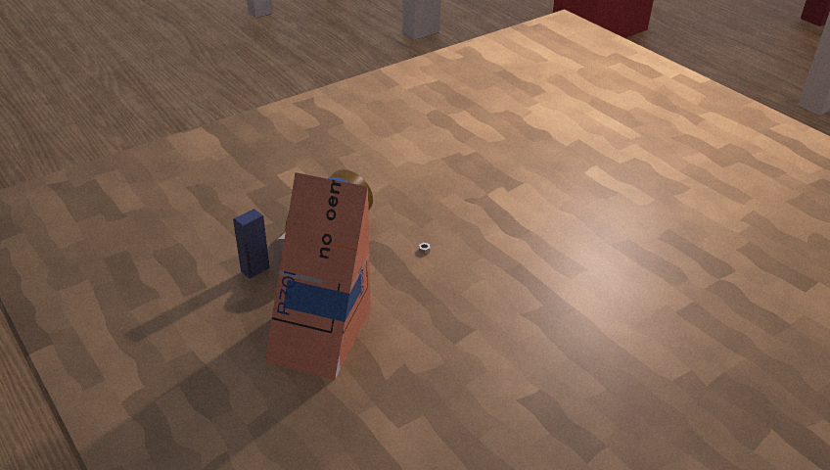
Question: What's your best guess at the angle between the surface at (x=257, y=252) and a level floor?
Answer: 90 deg

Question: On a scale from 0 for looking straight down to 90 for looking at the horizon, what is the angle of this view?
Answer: 52 deg

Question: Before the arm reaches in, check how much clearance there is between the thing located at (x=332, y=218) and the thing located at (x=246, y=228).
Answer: 4.9 centimeters

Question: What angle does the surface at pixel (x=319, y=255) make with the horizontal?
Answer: 57 deg

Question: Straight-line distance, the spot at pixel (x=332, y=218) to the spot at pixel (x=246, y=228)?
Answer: 10.2 centimeters

